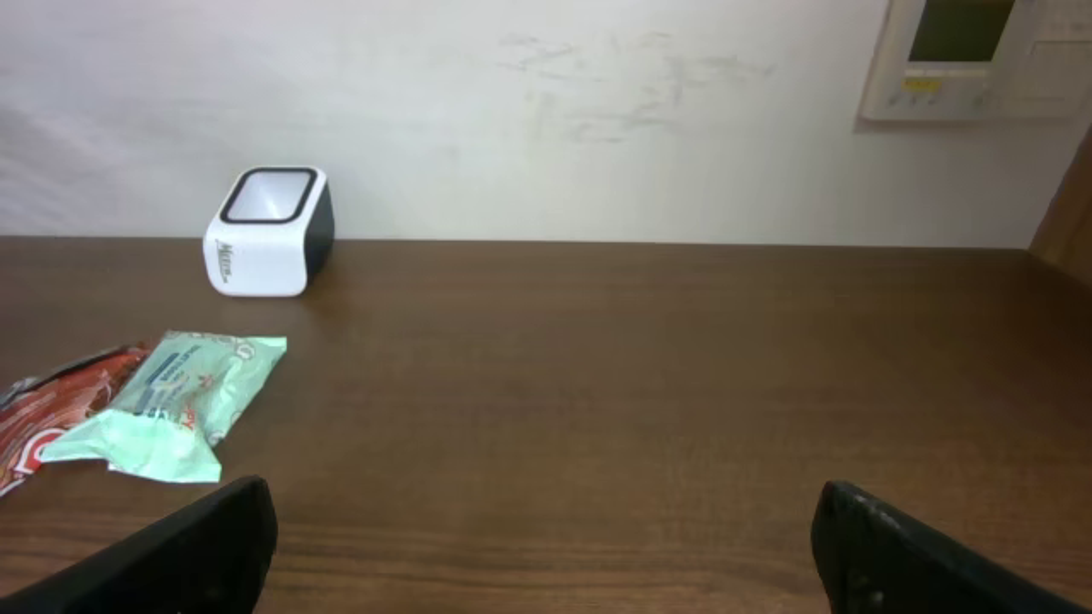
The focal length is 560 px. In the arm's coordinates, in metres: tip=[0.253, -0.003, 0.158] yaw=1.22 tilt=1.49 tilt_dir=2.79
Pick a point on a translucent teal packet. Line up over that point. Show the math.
Translucent teal packet: pixel (180, 403)
Where the gripper would land: below the image
Error right in the image ≈ -0.208 m
Error up in the image ≈ 0.181 m
Image right, in the arm's axes = (cos(yaw), sin(yaw)) = (cos(1.22), sin(1.22)) = (0.344, 0.939)
Image up, in the arm's axes = (-sin(yaw), cos(yaw)) = (-0.939, 0.344)
Move = error right · image right + error up · image up = -0.208 · (0.344, 0.939) + 0.181 · (-0.939, 0.344) = (-0.242, -0.133) m
Target = tip + move = (0.253, -0.003) + (-0.242, -0.133) = (0.011, -0.136) m
Distance to move = √((-0.242)² + (-0.133)²) = 0.276 m
Lined up before the move (within 0.02 m)? 0.276 ≥ 0.02, so no
